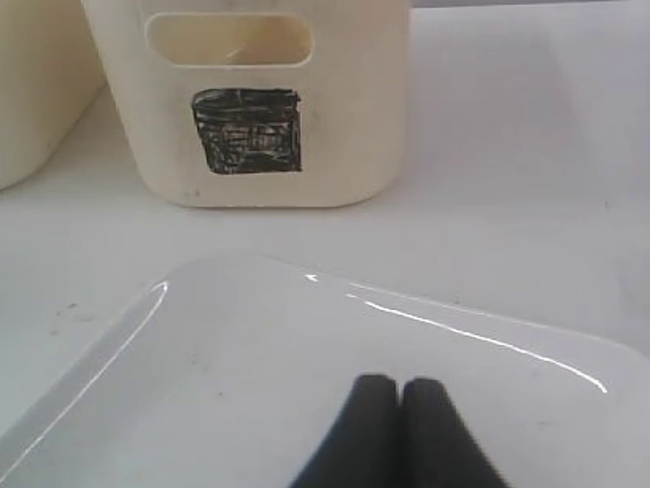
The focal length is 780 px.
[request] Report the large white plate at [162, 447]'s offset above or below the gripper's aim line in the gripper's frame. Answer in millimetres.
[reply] 127 millimetres down
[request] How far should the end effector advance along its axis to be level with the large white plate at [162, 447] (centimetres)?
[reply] 17.0 centimetres
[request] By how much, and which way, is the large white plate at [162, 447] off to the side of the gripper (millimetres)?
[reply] 94 millimetres to the left
